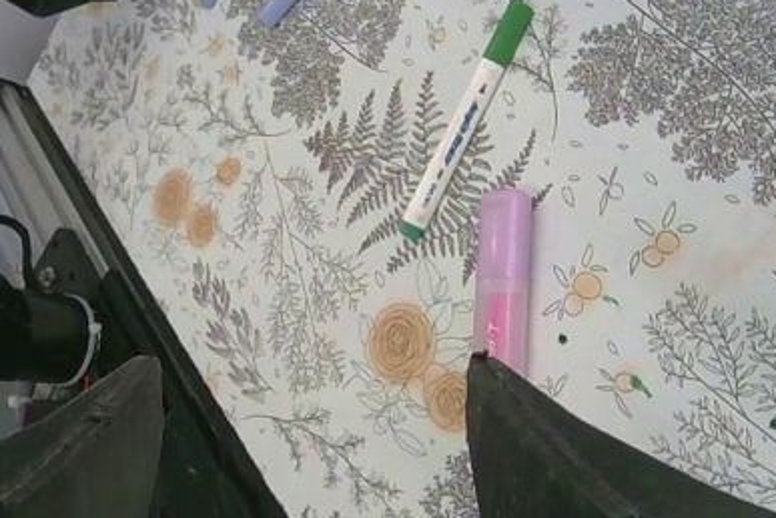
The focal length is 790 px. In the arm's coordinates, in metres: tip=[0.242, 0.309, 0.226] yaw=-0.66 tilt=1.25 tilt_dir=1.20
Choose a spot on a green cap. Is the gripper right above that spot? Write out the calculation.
Green cap: at (506, 41)
Where the gripper would land: (672, 429)
Gap right in the image ~ -0.051 m
Gap up in the image ~ 0.181 m
Image right, in the arm's axes = (cos(yaw), sin(yaw)) = (cos(-0.66), sin(-0.66)) = (0.790, -0.613)
Image up, in the arm's axes = (-sin(yaw), cos(yaw)) = (0.613, 0.790)
Move = gap right * image right + gap up * image up = -0.051 * (0.790, -0.613) + 0.181 * (0.613, 0.790) = (0.071, 0.174) m
New position = tip + move = (0.242, 0.309) + (0.071, 0.174) = (0.313, 0.483) m
Distance to move = sqrt(0.071**2 + 0.174**2) = 0.188 m
Lined up (within 0.02 m)? 0.188 >= 0.02, so no
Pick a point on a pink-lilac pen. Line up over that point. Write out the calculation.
Pink-lilac pen: at (506, 221)
Where the gripper would land: (672, 429)
Gap right in the image ~ -0.053 m
Gap up in the image ~ 0.090 m
Image right, in the arm's axes = (cos(yaw), sin(yaw)) = (cos(-0.66), sin(-0.66)) = (0.790, -0.613)
Image up, in the arm's axes = (-sin(yaw), cos(yaw)) = (0.613, 0.790)
Move = gap right * image right + gap up * image up = -0.053 * (0.790, -0.613) + 0.090 * (0.613, 0.790) = (0.013, 0.104) m
New position = tip + move = (0.242, 0.309) + (0.013, 0.104) = (0.255, 0.413) m
Distance to move = sqrt(0.013**2 + 0.104**2) = 0.105 m
Lined up to begin with (within 0.02 m)? 0.105 >= 0.02, so no
